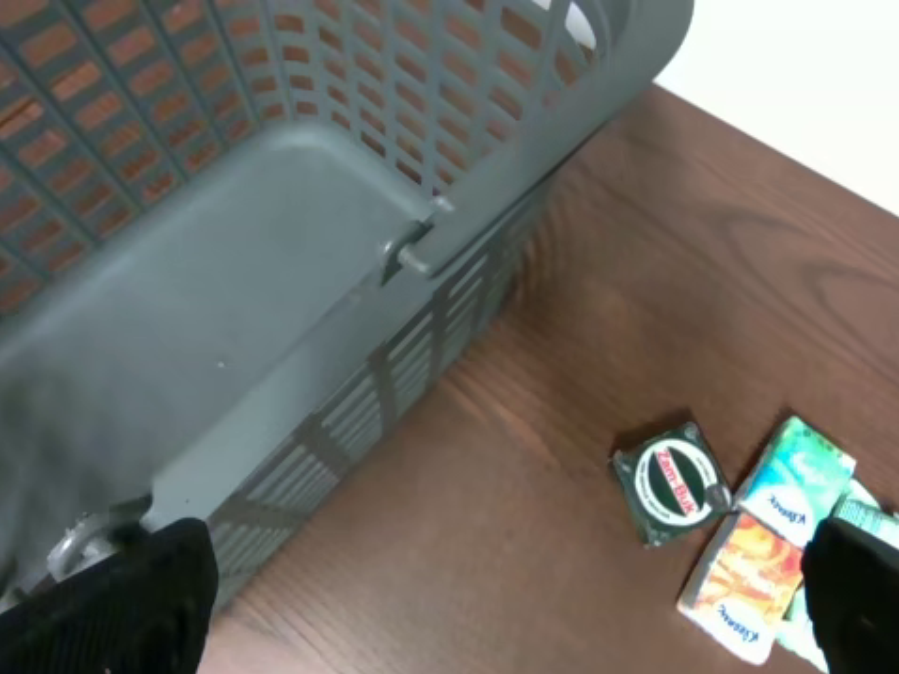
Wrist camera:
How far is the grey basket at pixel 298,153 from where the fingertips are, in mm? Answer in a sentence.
Measured at the fingertips, my distance to the grey basket is 441 mm.

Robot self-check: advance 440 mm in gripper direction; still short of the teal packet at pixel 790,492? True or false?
false

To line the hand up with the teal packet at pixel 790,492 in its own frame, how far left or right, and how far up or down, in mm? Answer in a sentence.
To line the gripper up with the teal packet at pixel 790,492 in its own frame, it should move 187 mm right and 192 mm down.

